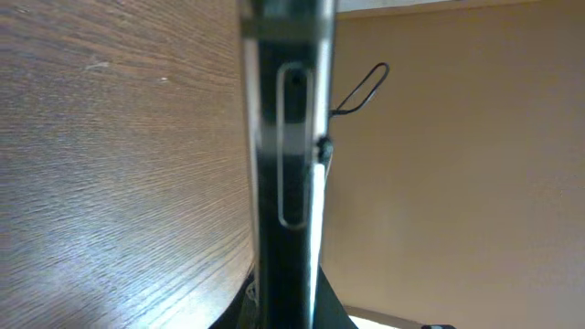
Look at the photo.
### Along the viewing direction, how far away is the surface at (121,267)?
17.5 cm

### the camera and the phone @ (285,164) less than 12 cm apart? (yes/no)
Yes

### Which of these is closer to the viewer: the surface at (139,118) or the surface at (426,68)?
The surface at (139,118)

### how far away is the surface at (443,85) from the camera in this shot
70.7 cm

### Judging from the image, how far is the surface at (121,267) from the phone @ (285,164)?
16.8 cm

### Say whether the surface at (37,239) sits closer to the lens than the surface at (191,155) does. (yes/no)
Yes

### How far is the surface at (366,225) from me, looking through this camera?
76.9 cm

